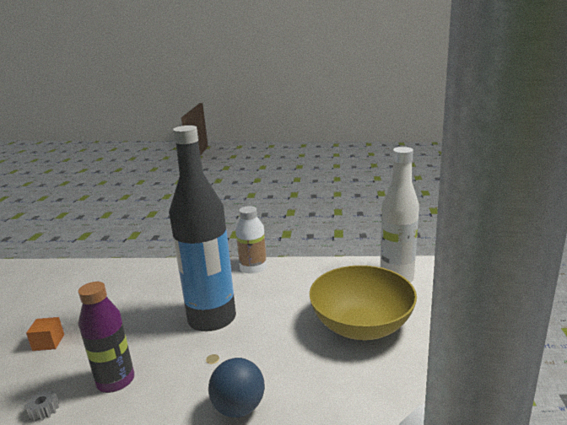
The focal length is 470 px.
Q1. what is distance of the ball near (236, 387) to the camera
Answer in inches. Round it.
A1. 21in

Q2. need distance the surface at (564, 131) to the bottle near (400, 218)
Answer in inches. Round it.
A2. 21in

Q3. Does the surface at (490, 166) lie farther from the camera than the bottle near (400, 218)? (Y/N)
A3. N

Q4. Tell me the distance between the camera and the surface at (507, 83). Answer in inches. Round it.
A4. 8in

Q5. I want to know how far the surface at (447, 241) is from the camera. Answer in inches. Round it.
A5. 10in

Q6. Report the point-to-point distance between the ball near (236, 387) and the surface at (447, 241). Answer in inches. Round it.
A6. 14in

